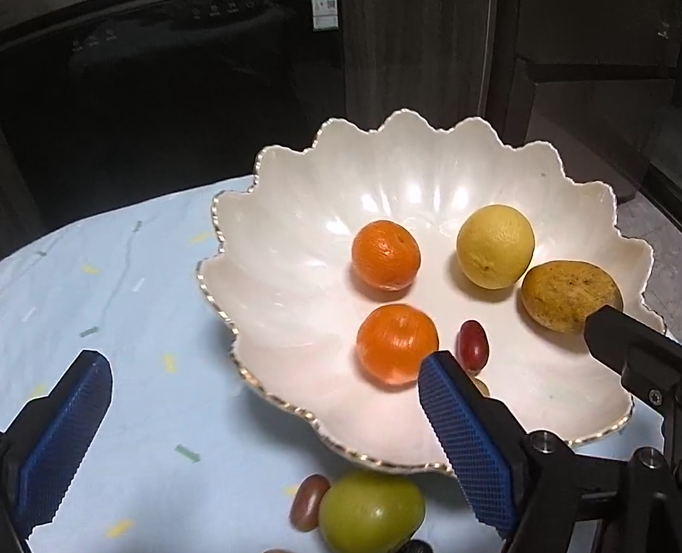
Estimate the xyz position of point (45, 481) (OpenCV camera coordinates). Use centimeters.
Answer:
(-5.6, 4.3, 6.2)

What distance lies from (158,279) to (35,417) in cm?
24.2

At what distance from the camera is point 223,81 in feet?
1.994

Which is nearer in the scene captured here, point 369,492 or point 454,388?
point 454,388

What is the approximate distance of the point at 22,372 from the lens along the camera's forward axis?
0.751 feet

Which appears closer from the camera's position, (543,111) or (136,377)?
(136,377)

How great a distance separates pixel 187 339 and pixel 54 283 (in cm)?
13.6

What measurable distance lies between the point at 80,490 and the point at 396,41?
76.6 cm

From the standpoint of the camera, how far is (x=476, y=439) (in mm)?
85

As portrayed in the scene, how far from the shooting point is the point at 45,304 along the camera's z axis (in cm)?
27.3

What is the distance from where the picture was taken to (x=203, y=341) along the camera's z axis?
10.44 inches

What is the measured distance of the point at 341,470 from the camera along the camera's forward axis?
213mm

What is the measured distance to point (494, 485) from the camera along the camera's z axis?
7.5 cm

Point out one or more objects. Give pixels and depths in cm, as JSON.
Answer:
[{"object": "brownish-yellow fruit", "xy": [571, 295], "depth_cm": 23.6}, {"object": "red date", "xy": [473, 343], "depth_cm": 23.9}, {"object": "light blue cloth", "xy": [75, 321], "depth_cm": 26.5}, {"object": "white scalloped bowl", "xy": [291, 267], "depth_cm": 28.9}, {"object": "lemon", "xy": [494, 245], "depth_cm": 25.5}, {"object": "green fruit", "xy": [369, 515], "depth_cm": 16.0}]

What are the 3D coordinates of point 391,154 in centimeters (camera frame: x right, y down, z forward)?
(4.3, -9.9, 33.8)

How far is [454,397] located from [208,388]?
0.184 metres

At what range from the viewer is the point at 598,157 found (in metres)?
0.930

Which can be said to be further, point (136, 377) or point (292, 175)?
point (292, 175)
